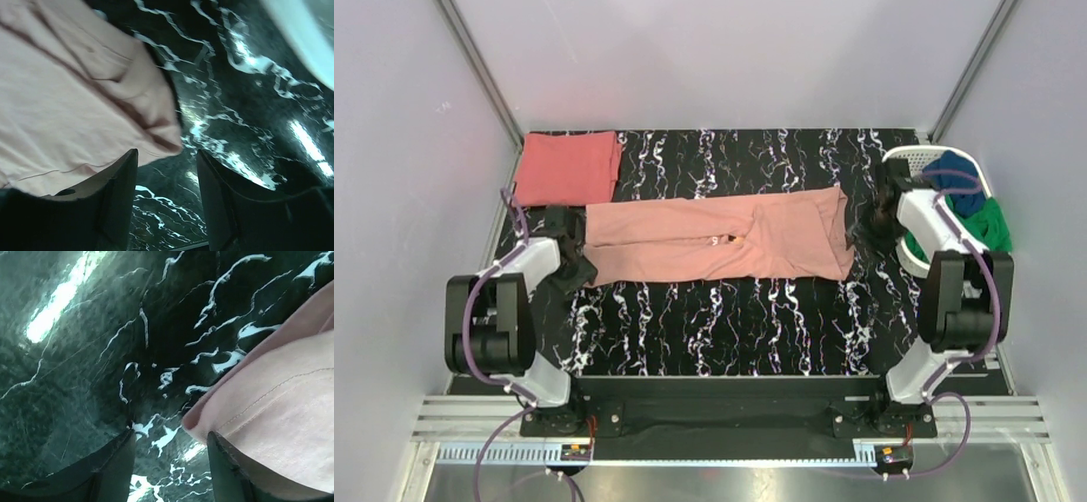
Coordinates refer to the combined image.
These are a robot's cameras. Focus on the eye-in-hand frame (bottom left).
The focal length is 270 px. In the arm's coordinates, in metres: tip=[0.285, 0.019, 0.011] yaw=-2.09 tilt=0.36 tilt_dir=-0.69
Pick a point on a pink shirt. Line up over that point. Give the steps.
Pink shirt: at (310, 423)
Where the gripper would land: (170, 436)
Offset right in the image ≈ 0.076 m
Offset up in the image ≈ 0.011 m
Image right, in the arm's axes = (cos(yaw), sin(yaw)) = (cos(-2.09), sin(-2.09)) = (-0.496, -0.868)
Image up, in the arm's axes = (-sin(yaw), cos(yaw)) = (0.868, -0.496)
Move = offset right · image right + offset up · image up = 0.076 · (-0.496, -0.868) + 0.011 · (0.868, -0.496) = (-0.028, -0.071) m
New position = tip + move = (0.285, 0.019) + (-0.028, -0.071) = (0.257, -0.052) m
Distance to move = √((-0.028)² + (-0.071)²) = 0.076 m
Lined up already (within 0.02 m)? 0.076 ≥ 0.02, so no
